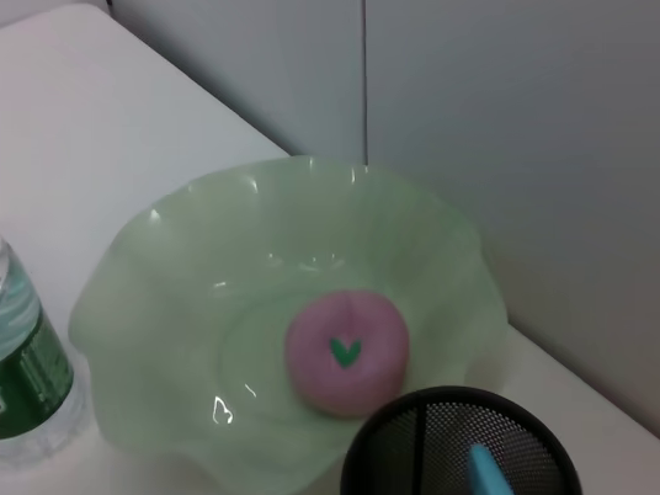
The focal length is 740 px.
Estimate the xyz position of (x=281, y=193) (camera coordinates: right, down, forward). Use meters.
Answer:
(-0.028, -0.031, 0.438)

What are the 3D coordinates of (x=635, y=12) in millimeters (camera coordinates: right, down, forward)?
(111, -85, 271)

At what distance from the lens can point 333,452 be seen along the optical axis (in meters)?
0.37

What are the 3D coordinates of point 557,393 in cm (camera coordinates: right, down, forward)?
(12.3, 7.9, 40.0)

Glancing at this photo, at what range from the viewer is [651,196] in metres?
0.31

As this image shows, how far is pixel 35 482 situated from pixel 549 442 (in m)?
0.26

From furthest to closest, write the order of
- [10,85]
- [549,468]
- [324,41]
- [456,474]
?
1. [10,85]
2. [324,41]
3. [456,474]
4. [549,468]

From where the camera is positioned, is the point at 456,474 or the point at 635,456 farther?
the point at 635,456

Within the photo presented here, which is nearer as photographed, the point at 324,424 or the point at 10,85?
the point at 324,424

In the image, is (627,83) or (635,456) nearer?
(627,83)

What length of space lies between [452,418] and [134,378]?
0.17 m

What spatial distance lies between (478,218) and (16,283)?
235 millimetres

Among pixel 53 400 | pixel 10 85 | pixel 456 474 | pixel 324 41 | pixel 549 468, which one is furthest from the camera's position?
pixel 10 85

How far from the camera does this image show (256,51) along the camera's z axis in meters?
0.54

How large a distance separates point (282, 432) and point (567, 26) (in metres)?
0.24

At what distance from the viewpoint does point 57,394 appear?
14.51 inches

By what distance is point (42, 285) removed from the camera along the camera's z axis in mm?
474

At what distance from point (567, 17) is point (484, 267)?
138 mm

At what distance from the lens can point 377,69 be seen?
0.42 m

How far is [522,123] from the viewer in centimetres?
34.6

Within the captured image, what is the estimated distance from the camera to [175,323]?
16.46 inches

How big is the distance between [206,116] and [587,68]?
357 millimetres

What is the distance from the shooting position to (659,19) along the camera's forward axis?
26.5 cm
